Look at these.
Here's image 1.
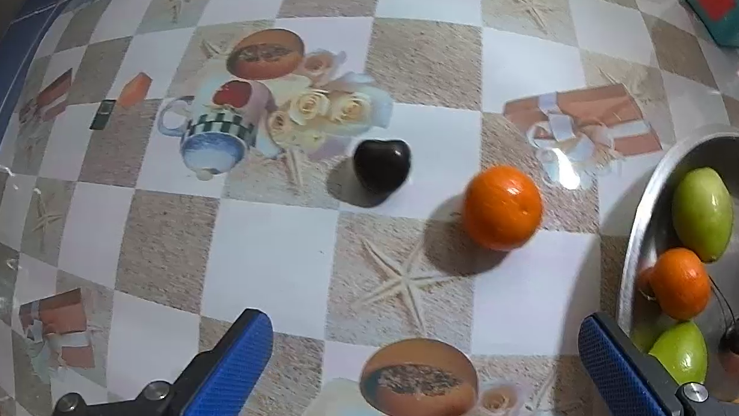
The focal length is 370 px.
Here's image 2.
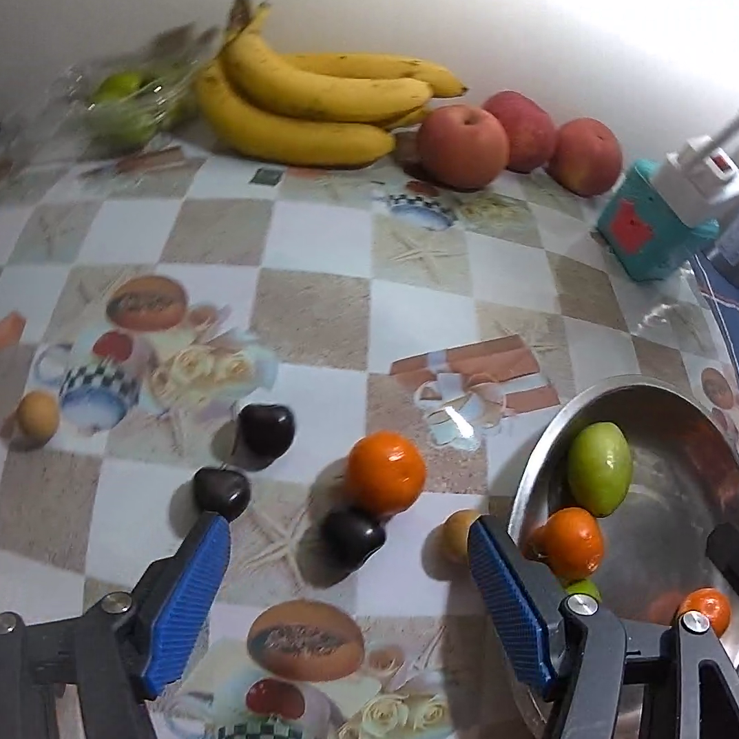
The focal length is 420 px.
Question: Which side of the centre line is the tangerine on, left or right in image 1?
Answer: right

